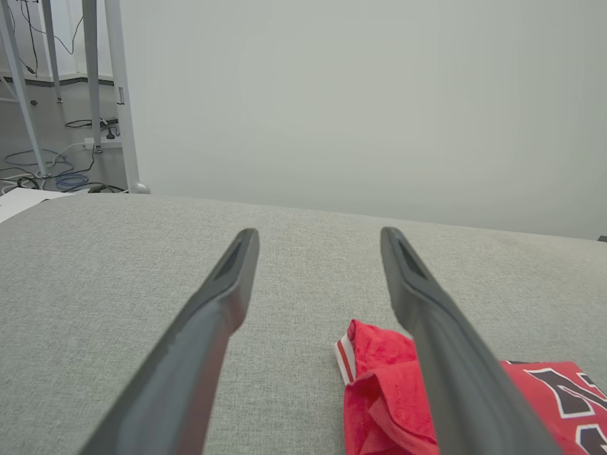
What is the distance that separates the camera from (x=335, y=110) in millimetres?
629

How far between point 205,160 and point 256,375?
569 mm

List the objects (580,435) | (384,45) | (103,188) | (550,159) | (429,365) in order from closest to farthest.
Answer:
(429,365) → (580,435) → (384,45) → (550,159) → (103,188)

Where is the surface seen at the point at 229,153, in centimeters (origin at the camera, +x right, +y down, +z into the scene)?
(-16.5, -16.7, 69.1)

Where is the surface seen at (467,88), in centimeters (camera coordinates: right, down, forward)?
(32.4, -27.6, 59.0)

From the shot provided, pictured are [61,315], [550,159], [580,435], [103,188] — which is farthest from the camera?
[103,188]

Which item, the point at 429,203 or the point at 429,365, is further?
the point at 429,203

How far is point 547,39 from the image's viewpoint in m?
0.536

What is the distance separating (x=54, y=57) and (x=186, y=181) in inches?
87.94

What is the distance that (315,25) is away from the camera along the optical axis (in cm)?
55.0

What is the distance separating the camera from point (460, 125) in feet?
2.067

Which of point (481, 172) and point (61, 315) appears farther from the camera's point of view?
point (481, 172)

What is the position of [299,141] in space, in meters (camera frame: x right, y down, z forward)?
(-0.009, -0.188, 0.666)

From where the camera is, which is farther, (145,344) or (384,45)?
(384,45)

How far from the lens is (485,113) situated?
0.614 m

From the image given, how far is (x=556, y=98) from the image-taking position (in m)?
0.589

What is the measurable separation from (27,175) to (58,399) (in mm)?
1407

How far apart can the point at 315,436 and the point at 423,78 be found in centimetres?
61.8

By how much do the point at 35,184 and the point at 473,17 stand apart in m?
1.438

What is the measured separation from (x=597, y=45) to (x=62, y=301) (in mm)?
907

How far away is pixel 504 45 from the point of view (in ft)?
1.796

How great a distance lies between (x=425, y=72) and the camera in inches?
22.87

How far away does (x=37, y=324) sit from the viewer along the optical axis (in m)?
0.246
